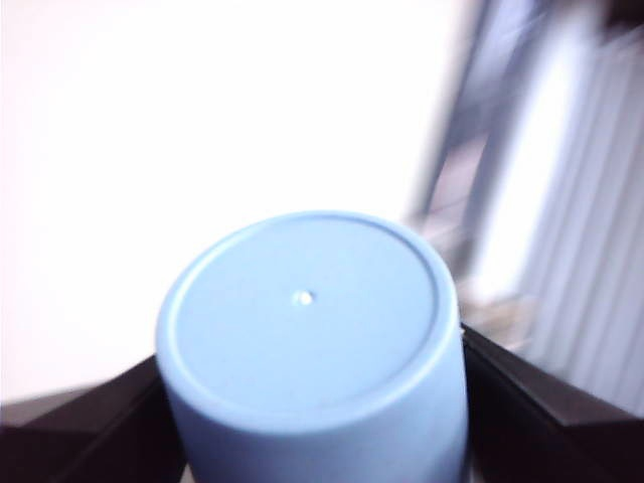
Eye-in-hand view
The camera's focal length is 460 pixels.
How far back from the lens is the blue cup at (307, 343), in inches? It's 3.3 in away.
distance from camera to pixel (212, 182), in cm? 85.2 cm or so.
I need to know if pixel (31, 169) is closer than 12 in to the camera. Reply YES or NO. NO
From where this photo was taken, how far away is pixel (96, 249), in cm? It's 74.3 cm away.
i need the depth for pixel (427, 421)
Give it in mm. Approximately 81 mm.
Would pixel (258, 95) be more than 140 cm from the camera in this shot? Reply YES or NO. NO
